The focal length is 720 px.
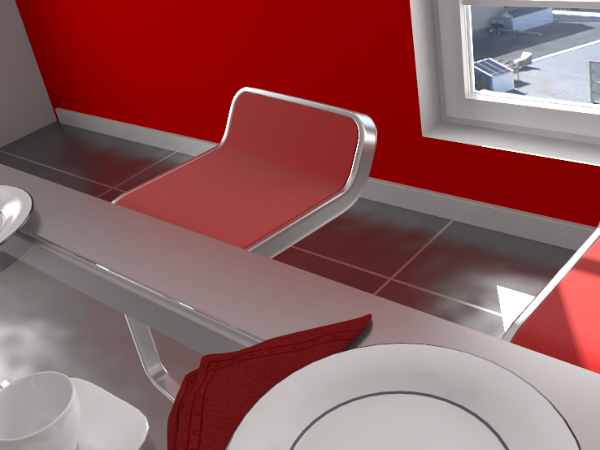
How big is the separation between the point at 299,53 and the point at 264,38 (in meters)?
0.17

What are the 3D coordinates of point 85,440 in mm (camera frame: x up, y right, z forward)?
(-151, -150, 505)

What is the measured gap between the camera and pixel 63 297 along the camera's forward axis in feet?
2.23

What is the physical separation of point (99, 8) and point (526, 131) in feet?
6.77

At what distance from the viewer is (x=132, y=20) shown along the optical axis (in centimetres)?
320

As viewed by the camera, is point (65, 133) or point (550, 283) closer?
point (550, 283)

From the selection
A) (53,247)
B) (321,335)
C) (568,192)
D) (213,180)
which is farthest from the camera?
(568,192)

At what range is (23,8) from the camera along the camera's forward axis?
377cm

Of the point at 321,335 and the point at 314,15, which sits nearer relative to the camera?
the point at 321,335

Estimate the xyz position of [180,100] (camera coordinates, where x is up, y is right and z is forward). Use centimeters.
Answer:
(57, -55, 327)

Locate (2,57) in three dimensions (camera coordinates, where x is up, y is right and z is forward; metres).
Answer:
(0.91, -1.62, 3.81)

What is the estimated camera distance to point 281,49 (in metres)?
2.69

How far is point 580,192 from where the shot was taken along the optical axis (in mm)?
2189

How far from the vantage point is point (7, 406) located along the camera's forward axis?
0.49m

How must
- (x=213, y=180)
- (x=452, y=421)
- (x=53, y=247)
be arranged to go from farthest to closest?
(x=213, y=180), (x=53, y=247), (x=452, y=421)

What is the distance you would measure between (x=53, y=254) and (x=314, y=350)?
34 centimetres

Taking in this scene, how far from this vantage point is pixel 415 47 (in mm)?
2316

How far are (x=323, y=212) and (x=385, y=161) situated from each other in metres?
1.39

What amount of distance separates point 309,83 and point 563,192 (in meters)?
0.99

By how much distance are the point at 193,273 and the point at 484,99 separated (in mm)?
1888

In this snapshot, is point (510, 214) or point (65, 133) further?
point (65, 133)

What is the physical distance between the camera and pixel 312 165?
4.55ft

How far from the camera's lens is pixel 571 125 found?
2220 mm
